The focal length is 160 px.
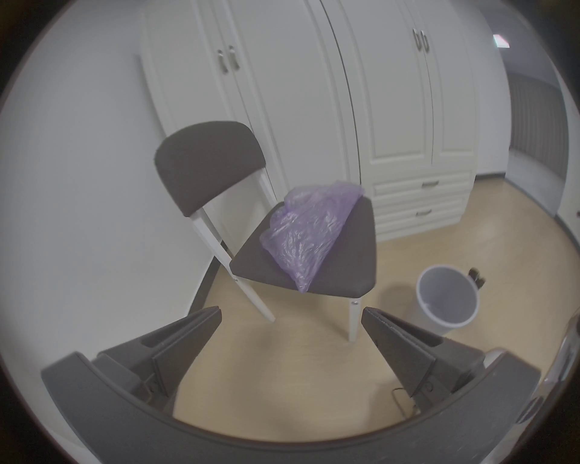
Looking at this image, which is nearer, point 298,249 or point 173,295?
point 298,249

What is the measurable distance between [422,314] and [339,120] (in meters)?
0.728

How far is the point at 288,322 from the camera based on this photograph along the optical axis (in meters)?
0.666

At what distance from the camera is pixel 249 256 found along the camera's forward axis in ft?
1.368

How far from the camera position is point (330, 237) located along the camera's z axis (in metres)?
0.328

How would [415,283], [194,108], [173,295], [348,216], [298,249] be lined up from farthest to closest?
[173,295], [415,283], [194,108], [348,216], [298,249]

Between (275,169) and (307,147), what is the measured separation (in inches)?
6.43

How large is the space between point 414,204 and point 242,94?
963 mm

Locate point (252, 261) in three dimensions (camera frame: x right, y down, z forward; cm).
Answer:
(-9.7, 7.5, 39.7)

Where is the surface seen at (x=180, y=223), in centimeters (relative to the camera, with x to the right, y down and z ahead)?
(-65.5, -5.5, 81.9)

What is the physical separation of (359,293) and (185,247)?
0.945 m

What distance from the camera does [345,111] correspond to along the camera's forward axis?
48.3cm

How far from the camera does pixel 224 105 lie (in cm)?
47.7

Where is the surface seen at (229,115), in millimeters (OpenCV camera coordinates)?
(-239, -463, 502)

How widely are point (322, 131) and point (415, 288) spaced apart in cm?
80.6

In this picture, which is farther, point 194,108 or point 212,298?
point 212,298

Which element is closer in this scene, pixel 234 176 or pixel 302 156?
pixel 234 176

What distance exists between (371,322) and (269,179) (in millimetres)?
669

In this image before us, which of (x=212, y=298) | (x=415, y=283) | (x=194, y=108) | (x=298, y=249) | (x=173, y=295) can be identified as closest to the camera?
(x=298, y=249)

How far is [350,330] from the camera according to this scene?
1.419ft

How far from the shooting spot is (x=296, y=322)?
656 millimetres

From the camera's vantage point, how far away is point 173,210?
0.776m

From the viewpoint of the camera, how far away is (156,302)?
574mm
